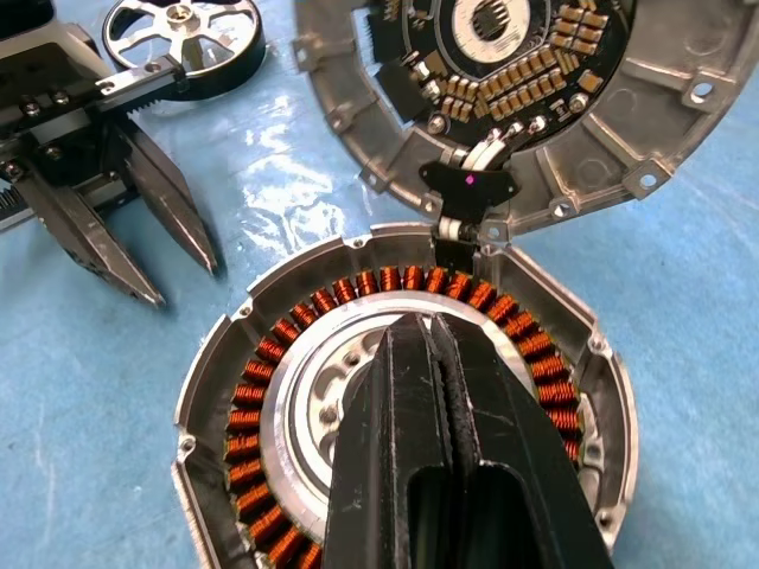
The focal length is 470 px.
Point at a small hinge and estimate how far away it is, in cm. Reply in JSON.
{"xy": [465, 218], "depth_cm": 11.4}
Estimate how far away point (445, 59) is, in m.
0.10
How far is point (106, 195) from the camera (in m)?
0.17
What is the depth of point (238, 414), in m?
0.11
